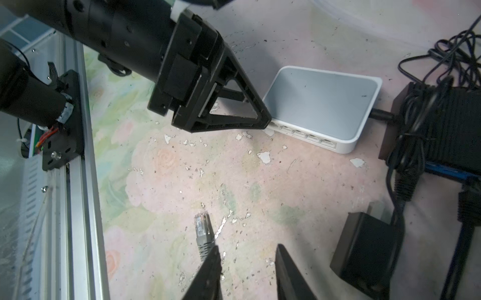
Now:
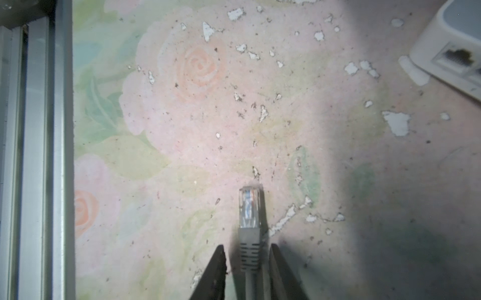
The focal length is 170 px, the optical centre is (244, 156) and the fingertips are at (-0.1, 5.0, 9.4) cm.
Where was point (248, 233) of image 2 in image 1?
[201, 239]
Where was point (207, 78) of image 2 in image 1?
[170, 163]
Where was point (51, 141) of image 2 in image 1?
[88, 226]
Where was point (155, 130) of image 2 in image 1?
[147, 200]
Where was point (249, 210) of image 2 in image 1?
[200, 226]
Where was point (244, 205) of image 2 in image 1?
[197, 225]
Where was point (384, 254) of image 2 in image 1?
[272, 227]
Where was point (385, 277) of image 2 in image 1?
[275, 239]
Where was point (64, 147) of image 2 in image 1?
[96, 227]
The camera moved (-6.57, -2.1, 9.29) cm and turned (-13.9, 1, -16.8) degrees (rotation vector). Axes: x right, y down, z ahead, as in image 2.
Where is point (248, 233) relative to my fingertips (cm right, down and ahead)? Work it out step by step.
Match in image 1: (201, 239)
Lens distortion: small
With the camera's turn undone = (201, 239) rotated by (13.9, -1, 16.8) degrees = (186, 179)
Disparity in x = 186 - 248 = -62 px
Pixels from centre = 186 - 244 = -58 px
Depth = (focal length * move right - pixels from centre * move ahead) / disparity = (170 * (-6.57) - (-58) * 9.29) / (-62) = (-1116.9 - (-538.82)) / (-62) = -578.08 / (-62) = 9.3 cm
Right of the camera: about 0.2 cm
Down from the camera: about 4.0 cm
From the fingertips = (right, down, depth) - fingertips = (0.2, 4.0, 9.3) - (-0.1, 5.0, 9.4) = (0.3, -1.0, -0.1) cm
Between the fingers? yes
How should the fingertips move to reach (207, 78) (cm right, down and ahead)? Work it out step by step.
Match in image 1: (170, 163)
Lens distortion: small
With the camera's turn undone = (170, 163) rotated by (13.9, -1, 16.8) degrees = (171, 98)
Disparity in x = 171 - 207 = -36 px
Pixels from centre = 171 - 244 = -73 px
Depth = (focal length * move right - pixels from centre * move ahead) / disparity = (170 * (-6.57) - (-73) * 9.29) / (-36) = (-1116.9 - (-678.17)) / (-36) = -438.73 / (-36) = 12.2 cm
Right of the camera: about -2.7 cm
Down from the camera: about -5.3 cm
From the fingertips = (right, down, depth) - fingertips = (-2.7, -5.3, 12.2) - (-0.1, 5.0, 9.4) = (-2.6, -10.3, 2.8) cm
Between the fingers? no
